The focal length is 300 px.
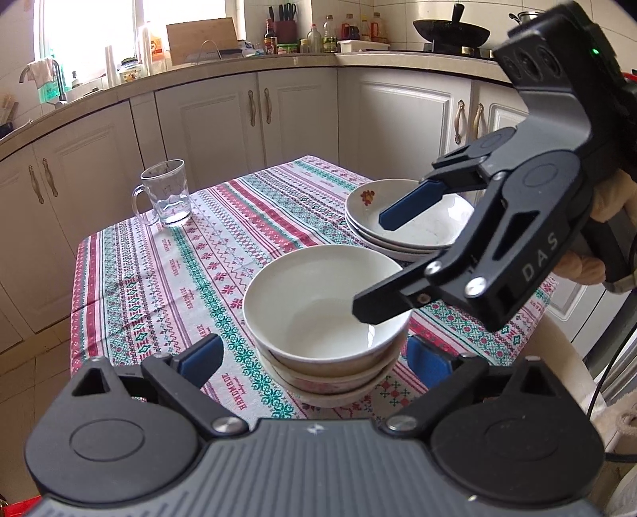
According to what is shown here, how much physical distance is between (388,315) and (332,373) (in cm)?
4.9

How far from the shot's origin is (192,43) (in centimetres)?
100.7

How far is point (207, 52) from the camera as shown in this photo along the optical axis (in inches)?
41.74

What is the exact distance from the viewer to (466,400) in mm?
74

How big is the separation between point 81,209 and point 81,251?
53.2 cm

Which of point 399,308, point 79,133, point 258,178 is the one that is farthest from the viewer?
point 79,133

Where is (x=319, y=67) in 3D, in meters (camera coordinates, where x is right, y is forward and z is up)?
(0.015, 1.026, 0.827)

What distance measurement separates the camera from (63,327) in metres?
0.884

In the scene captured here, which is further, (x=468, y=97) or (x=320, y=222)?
(x=468, y=97)

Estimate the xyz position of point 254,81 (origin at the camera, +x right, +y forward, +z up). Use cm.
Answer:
(-22.4, 92.0, 68.7)

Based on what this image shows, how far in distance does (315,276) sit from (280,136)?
103.6 cm

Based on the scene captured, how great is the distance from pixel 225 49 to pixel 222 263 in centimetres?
131.7

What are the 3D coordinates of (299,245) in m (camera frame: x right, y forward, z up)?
(-0.021, 0.396, 0.030)

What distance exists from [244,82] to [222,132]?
205 millimetres

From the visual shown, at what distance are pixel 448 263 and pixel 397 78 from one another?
1030 millimetres

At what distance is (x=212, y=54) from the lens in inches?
42.26

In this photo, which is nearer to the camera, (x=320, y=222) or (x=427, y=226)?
(x=427, y=226)

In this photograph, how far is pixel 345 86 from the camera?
1.080 meters

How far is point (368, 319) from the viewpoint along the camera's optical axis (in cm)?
14.5

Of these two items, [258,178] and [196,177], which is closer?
[258,178]

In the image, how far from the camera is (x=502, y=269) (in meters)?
0.080

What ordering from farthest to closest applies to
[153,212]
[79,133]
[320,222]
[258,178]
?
[79,133], [258,178], [153,212], [320,222]

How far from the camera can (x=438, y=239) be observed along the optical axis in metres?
0.375
